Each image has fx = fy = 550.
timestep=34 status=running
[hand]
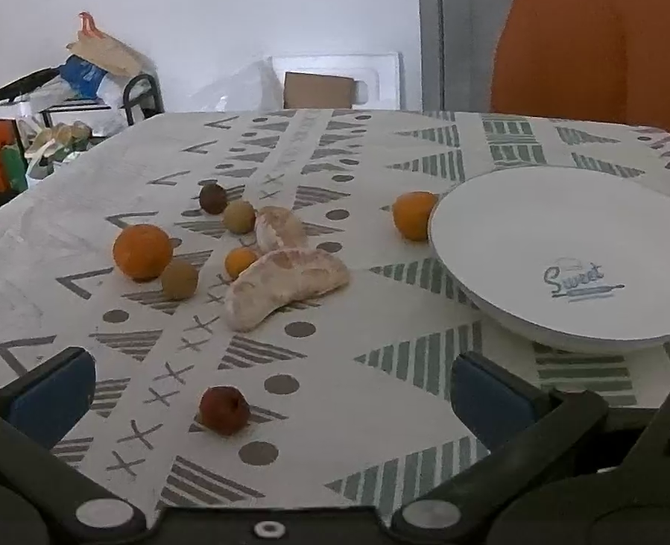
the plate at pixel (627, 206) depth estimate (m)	0.389
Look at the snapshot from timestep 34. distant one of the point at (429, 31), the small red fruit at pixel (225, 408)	point at (429, 31)
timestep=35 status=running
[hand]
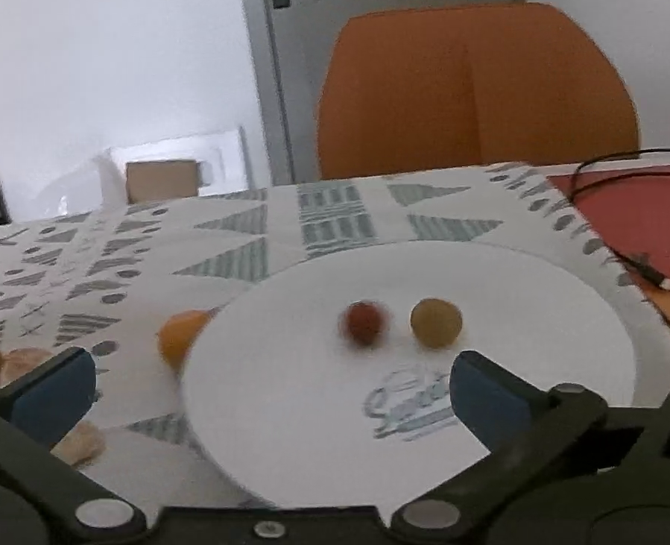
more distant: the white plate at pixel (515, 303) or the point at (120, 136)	point at (120, 136)
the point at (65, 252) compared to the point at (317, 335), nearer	point at (317, 335)
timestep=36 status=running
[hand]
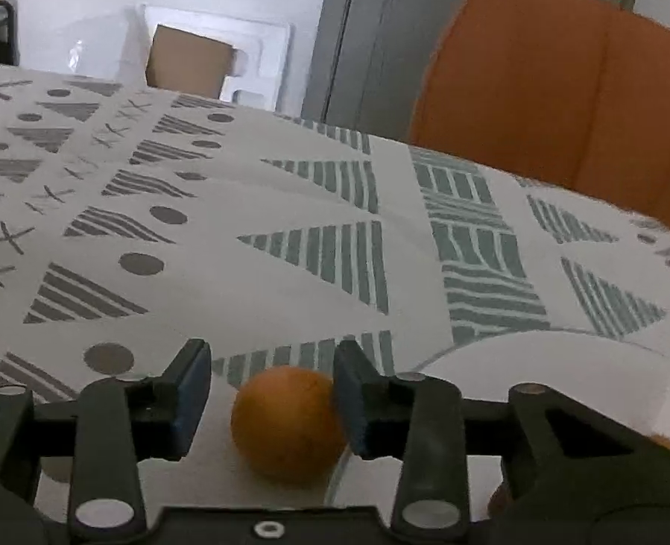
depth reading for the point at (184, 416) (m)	0.100
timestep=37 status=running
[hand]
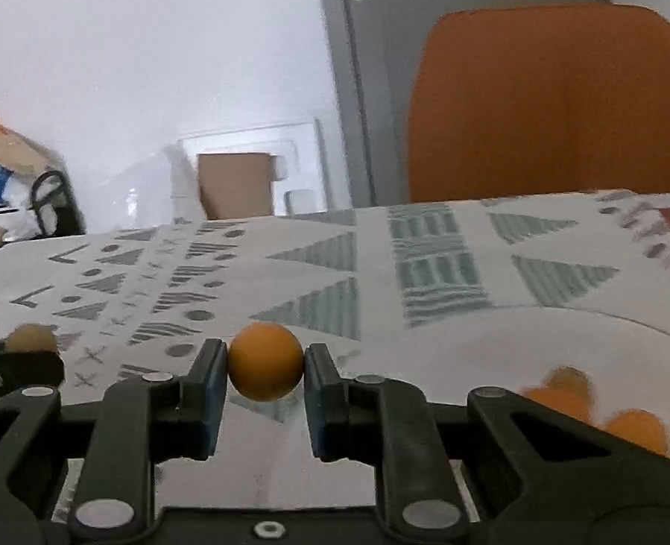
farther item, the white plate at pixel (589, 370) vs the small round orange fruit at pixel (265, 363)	white plate
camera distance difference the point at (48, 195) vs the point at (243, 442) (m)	1.478
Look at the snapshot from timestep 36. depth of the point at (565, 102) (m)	0.629
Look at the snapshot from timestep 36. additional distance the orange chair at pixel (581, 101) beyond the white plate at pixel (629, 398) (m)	0.436
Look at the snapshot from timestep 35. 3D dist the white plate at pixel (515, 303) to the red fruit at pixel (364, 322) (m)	0.084
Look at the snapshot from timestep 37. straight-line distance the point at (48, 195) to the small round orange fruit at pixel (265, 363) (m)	1.927
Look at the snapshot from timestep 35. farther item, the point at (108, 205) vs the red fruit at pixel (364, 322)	point at (108, 205)
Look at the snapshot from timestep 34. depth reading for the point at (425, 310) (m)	0.352
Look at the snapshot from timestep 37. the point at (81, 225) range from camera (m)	1.939
